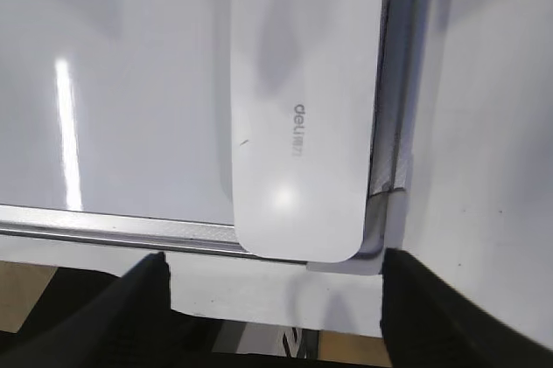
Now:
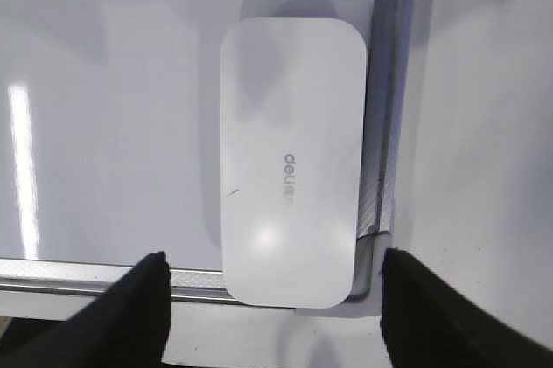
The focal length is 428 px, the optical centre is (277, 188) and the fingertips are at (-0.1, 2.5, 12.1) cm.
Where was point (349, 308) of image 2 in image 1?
[361, 265]
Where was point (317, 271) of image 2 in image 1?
[326, 224]
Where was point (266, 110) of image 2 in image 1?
[276, 60]
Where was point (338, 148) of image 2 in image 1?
[349, 97]
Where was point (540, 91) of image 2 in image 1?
out of view
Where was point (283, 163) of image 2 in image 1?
[293, 114]
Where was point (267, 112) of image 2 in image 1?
[277, 62]
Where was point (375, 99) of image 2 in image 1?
[393, 49]
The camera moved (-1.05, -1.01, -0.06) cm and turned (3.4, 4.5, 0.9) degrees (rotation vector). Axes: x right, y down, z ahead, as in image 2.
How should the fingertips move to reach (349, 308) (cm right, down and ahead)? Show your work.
Same point in image 1: (361, 265)
Lens distortion: small
Corrected for the turn = (361, 265) rotated by (-3.4, -4.5, -0.9) degrees = (329, 289)
Parallax in x = 329 − 349 = -20 px
Pixels from centre = 329 − 277 = 52 px
Depth = (focal length × move right − pixels from centre × move ahead) ÷ parallax = (428 × (-1.05) − 52 × (-0.06)) ÷ (-20) = (-449.4 − (-3.12)) ÷ (-20) = -446.28 ÷ (-20) = 22.3 cm
Right of the camera = (x − centre x) × depth ÷ focal length = (349 − 277) × 22.3 ÷ 428 = 3.8 cm
Down from the camera = (y − centre y) × depth ÷ focal length = (308 − 188) × 22.3 ÷ 428 = 6.3 cm
Offset = (right, down, depth) − fingertips = (3.8, 6.3, 22.3) − (-0.1, 2.5, 12.1) = (3.9, 3.8, 10.2) cm
Between the fingers? no
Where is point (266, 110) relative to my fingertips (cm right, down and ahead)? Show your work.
Same point in image 1: (276, 60)
Lens distortion: small
Corrected for the turn = (276, 60) rotated by (-3.4, -4.5, -0.9) degrees = (241, 87)
Parallax in x = 241 − 266 = -25 px
Pixels from centre = 241 − 277 = -36 px
Depth = (focal length × move right − pixels from centre × move ahead) ÷ parallax = (428 × (-1.05) − (-36) × (-0.06)) ÷ (-25) = (-449.4 − 2.16) ÷ (-25) = -451.56 ÷ (-25) = 18.1 cm
Right of the camera = (x − centre x) × depth ÷ focal length = (266 − 277) × 18.1 ÷ 428 = -0.5 cm
Down from the camera = (y − centre y) × depth ÷ focal length = (110 − 188) × 18.1 ÷ 428 = -3.3 cm
Offset = (right, down, depth) − fingertips = (-0.5, -3.3, 18.1) − (-0.1, 2.5, 12.1) = (-0.4, -5.8, 6.0) cm
Between the fingers? no
